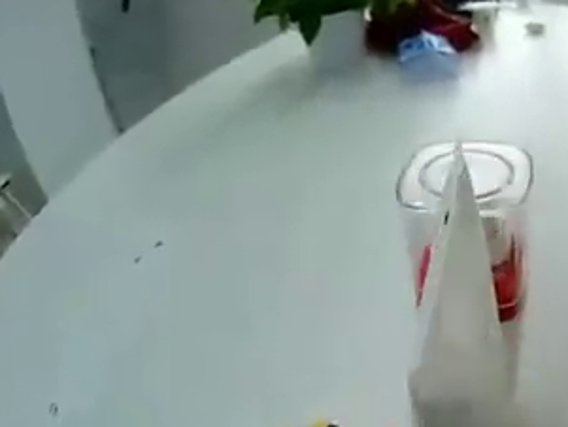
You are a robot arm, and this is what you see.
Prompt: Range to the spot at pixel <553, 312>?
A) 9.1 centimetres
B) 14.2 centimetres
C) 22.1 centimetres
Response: C) 22.1 centimetres

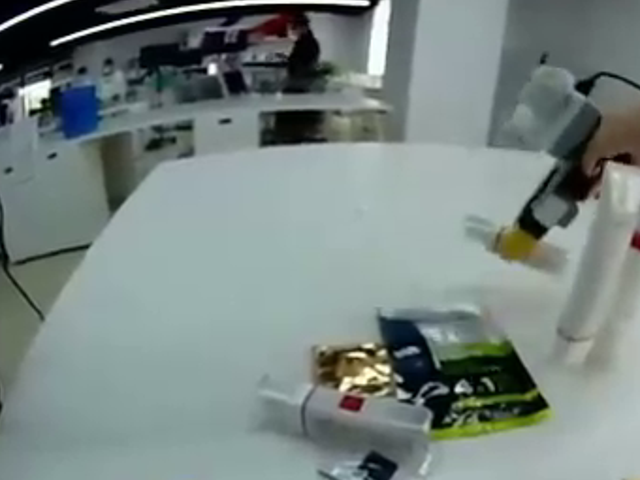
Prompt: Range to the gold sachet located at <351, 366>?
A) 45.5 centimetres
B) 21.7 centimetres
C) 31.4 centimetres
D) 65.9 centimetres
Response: C) 31.4 centimetres

